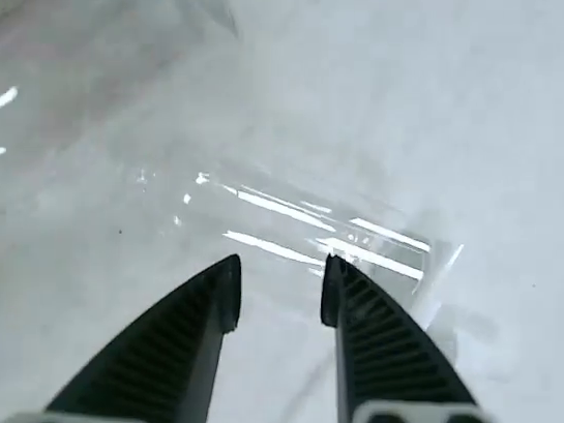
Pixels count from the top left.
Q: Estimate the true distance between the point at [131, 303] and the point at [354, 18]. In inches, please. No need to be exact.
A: 6
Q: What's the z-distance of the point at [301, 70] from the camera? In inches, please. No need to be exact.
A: 7
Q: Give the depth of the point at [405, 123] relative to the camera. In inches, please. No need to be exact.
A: 8
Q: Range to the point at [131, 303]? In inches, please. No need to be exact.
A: 7
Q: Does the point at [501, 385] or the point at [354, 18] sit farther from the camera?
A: point at [501, 385]
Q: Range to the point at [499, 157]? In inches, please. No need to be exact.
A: 9
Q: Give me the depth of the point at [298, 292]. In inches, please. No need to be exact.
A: 8
